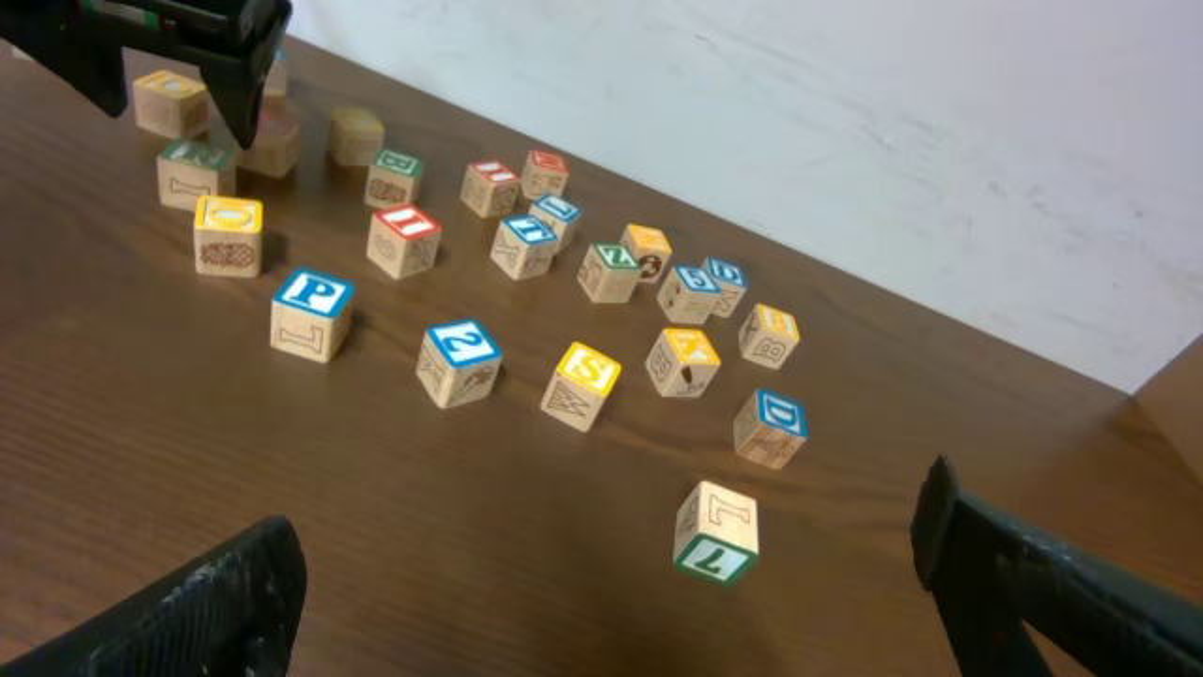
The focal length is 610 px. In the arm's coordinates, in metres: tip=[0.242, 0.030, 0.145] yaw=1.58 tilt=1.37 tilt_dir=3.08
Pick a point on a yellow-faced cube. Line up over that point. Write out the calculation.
Yellow-faced cube: pixel (587, 373)
Spot straight below the gripper: below the picture
Offset right in the picture ~ 0.037 m
Offset up in the picture ~ 0.189 m
Picture right, in the arm's axes = (cos(yaw), sin(yaw)) = (cos(1.58), sin(1.58)) = (-0.009, 1.000)
Picture up, in the arm's axes = (-sin(yaw), cos(yaw)) = (-1.000, -0.009)
Move = offset right * picture right + offset up * picture up = 0.037 * (-0.009, 1.000) + 0.189 * (-1.000, -0.009) = (-0.189, 0.035) m
Goal = tip + move = (0.242, 0.030) + (-0.189, 0.035) = (0.053, 0.065) m
Length of the move = sqrt((-0.189)**2 + 0.035**2) = 0.192 m
Lined up before moving (within 0.02 m)? 0.192 >= 0.02, so no
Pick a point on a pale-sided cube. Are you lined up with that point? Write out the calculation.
Pale-sided cube: pixel (717, 544)
Spot straight below the gripper: below the picture
Offset right in the picture ~ 0.102 m
Offset up in the picture ~ 0.107 m
Picture right, in the arm's axes = (cos(yaw), sin(yaw)) = (cos(1.58), sin(1.58)) = (-0.009, 1.000)
Picture up, in the arm's axes = (-sin(yaw), cos(yaw)) = (-1.000, -0.009)
Move = offset right * picture right + offset up * picture up = 0.102 * (-0.009, 1.000) + 0.107 * (-1.000, -0.009) = (-0.108, 0.101) m
Goal = tip + move = (0.242, 0.030) + (-0.108, 0.101) = (0.134, 0.131) m
Length of the move = sqrt((-0.108)**2 + 0.101**2) = 0.148 m
Lined up (within 0.02 m)? 0.148 >= 0.02, so no
